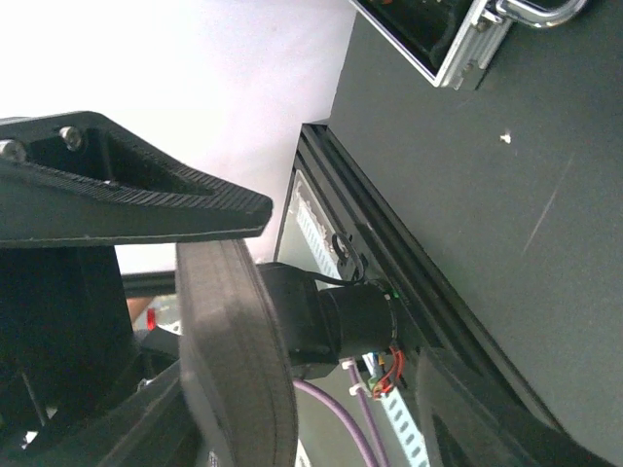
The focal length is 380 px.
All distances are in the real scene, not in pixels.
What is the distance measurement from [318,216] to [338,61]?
0.671ft

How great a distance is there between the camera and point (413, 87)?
0.320 m

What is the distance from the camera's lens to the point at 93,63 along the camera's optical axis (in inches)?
16.45

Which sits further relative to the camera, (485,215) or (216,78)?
(216,78)

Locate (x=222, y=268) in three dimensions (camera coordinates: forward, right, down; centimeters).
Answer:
(7.9, -1.8, 0.7)

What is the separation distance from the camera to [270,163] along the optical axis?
1.901 feet

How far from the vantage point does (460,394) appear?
70 millimetres

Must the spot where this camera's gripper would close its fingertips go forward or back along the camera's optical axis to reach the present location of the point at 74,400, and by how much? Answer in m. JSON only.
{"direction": "forward", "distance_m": 0.034}

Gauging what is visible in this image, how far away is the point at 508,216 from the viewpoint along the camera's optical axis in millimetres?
238

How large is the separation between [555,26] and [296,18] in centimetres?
32.3

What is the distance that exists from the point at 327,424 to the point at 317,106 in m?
0.441

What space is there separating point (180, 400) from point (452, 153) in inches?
10.38

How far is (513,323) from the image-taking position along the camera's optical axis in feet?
0.778

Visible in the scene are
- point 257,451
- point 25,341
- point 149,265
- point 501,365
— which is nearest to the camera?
point 257,451

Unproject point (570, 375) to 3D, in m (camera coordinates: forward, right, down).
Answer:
(0.204, 0.143, 0.076)

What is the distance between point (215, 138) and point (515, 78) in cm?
39.0

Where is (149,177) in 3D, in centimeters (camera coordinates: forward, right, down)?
(11.4, -4.7, -1.7)

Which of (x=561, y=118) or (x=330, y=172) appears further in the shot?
(x=330, y=172)

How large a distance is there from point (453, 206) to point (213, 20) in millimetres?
340

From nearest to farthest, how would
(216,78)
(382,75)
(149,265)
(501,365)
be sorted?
(501,365) → (382,75) → (216,78) → (149,265)

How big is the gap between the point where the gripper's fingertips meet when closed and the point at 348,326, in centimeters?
22.3

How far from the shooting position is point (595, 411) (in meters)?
0.194

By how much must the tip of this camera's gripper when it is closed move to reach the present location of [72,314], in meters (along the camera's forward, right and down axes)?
(0.034, -0.084, -0.006)

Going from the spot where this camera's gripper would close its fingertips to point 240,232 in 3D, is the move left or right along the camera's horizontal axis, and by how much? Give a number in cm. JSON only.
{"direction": "left", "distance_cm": 1.9}

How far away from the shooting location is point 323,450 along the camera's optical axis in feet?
1.752

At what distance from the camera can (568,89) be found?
7.84 inches

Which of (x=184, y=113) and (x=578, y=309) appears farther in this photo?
(x=184, y=113)
